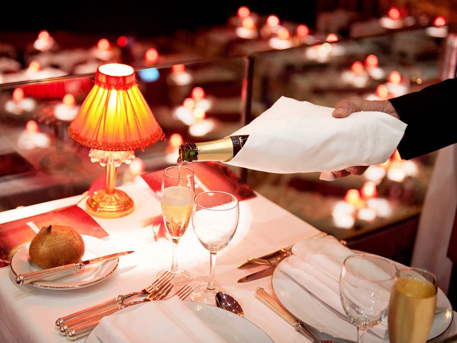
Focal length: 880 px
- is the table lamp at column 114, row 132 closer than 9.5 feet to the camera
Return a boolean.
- true
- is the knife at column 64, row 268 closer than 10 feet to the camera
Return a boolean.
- true
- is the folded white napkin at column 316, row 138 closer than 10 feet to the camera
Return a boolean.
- true
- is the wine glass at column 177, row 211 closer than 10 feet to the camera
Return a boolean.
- true
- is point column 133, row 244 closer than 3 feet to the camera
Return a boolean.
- false
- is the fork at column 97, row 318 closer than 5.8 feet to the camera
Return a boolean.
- true
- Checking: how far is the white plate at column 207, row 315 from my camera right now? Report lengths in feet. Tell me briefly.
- Depth: 4.4 feet.
